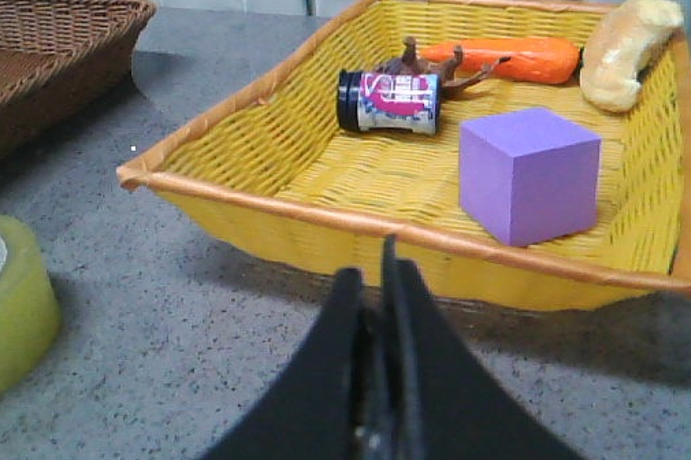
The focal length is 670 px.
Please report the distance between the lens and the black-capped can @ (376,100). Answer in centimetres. That's 51.1cm.
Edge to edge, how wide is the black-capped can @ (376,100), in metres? The black-capped can @ (376,100): about 0.040m.
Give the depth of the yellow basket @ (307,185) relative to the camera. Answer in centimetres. Roughly 47.1cm from the viewpoint.
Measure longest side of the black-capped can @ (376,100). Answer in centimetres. It comes to about 7.8cm.
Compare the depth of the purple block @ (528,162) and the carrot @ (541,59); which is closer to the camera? Looks like the purple block.
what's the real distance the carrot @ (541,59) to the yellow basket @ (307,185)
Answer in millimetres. Roughly 251mm.
